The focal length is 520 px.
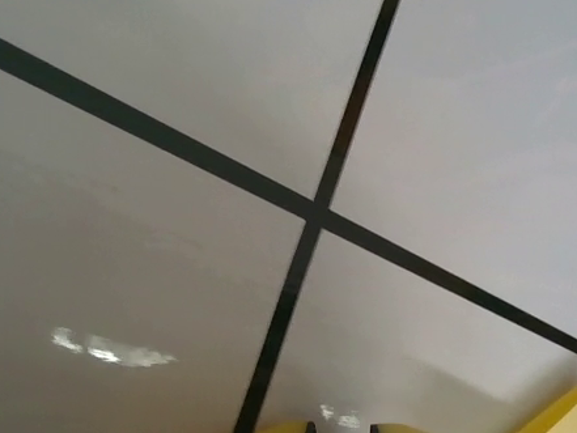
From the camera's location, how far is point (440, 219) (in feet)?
0.371

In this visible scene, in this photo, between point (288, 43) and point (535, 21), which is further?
point (535, 21)

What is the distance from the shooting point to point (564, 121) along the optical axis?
0.449 feet

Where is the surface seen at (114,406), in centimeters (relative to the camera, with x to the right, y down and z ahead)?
(-2.7, 2.9, 8.0)

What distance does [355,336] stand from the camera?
0.331 feet

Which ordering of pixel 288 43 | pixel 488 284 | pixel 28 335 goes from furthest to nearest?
pixel 488 284, pixel 288 43, pixel 28 335

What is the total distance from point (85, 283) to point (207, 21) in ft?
0.156

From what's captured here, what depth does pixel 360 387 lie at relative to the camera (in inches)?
3.95

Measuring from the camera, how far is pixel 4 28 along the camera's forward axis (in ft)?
0.254

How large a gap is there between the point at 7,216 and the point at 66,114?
0.056ft

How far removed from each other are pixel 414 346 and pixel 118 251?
0.063m

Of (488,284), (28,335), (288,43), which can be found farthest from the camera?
(488,284)

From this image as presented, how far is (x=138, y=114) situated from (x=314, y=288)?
4.3 centimetres

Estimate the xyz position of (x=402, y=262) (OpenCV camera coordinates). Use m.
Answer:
(0.024, 0.010, 0.108)

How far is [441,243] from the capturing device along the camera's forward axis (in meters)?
0.113

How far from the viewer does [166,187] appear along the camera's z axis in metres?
0.086

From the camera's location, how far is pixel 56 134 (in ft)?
0.260

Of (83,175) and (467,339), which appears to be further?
(467,339)

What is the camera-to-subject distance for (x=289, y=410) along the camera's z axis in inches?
3.66

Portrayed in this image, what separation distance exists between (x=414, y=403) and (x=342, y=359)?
0.022 m

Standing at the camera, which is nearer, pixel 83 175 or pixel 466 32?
pixel 83 175

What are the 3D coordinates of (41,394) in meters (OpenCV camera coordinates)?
(-0.035, 0.026, 0.075)

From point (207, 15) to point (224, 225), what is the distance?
3.6cm
